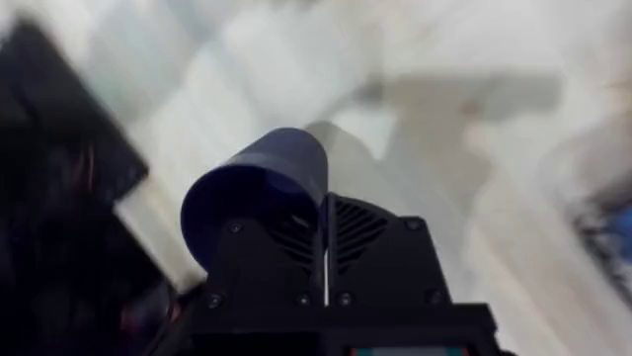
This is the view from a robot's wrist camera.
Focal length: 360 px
* **d_depth(pixel <85, 35>, pixel <465, 66>):** 0.065 meters.
* **camera range to pixel <241, 82>:** 0.357 meters.
* **true distance pixel <315, 44> to pixel <405, 154>:** 0.133 meters.
* **pixel <176, 258> vs pixel <405, 154> nearer:** Pixel <405, 154>.
* **3D dist pixel <465, 66> to pixel <479, 298>:** 0.225 meters.
